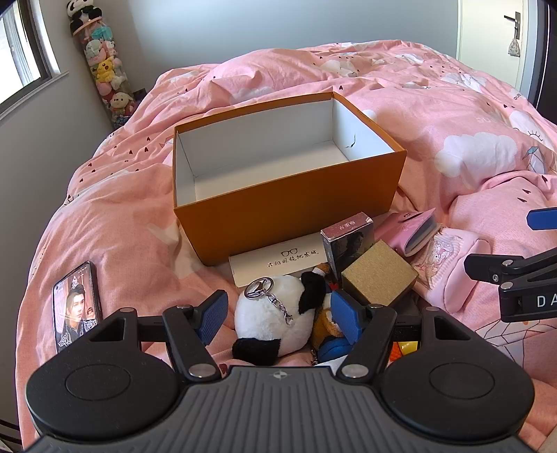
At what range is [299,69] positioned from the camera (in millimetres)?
608

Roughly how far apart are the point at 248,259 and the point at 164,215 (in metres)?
0.136

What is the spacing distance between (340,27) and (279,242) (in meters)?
1.937

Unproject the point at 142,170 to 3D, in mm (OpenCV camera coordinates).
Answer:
(-224, -102, 376)

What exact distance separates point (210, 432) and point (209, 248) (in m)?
0.265

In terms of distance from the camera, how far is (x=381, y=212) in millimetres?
357

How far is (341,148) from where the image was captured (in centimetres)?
42.8

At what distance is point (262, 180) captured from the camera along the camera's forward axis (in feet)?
1.331

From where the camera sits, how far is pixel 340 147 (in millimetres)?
432

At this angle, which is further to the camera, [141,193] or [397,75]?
[397,75]

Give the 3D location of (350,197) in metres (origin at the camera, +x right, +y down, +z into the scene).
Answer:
(0.085, -0.043, 0.307)

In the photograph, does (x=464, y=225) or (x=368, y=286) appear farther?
(x=464, y=225)

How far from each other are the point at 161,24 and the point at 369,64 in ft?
5.219

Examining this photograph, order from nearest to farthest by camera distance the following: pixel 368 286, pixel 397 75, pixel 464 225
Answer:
pixel 368 286, pixel 464 225, pixel 397 75

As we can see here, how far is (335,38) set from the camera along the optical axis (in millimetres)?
1514

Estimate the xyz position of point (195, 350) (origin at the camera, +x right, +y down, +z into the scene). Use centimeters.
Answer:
(-2.5, 3.5, 6.9)

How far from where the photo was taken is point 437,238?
0.257m

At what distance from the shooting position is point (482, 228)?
0.239 m

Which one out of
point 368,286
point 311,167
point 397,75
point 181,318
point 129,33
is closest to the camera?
point 181,318

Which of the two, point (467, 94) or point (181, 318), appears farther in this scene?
point (467, 94)

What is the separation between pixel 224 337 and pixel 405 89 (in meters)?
0.535

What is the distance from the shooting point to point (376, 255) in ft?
0.810

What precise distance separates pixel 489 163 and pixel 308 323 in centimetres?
34.4
